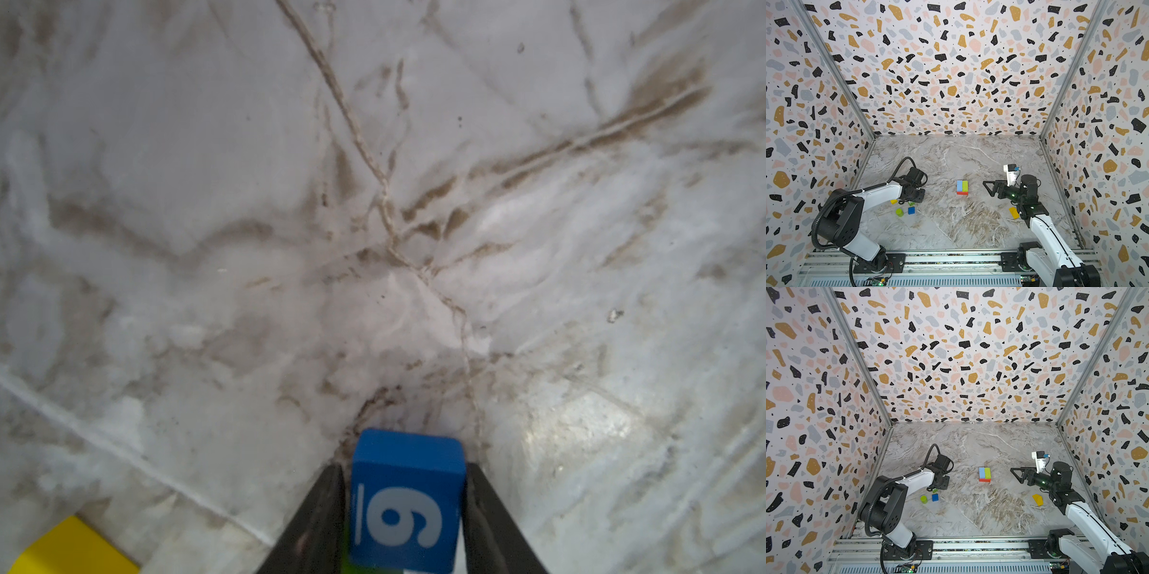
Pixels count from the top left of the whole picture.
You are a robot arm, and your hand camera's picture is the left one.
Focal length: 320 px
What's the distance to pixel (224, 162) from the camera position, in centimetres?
9.7 centimetres
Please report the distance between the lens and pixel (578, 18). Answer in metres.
0.078 metres
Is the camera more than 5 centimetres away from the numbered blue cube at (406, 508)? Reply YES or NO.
YES
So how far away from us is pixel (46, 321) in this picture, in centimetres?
11.2 centimetres
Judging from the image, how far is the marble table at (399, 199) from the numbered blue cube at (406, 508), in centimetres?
7.6 centimetres
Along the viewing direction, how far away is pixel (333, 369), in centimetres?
9.8 centimetres
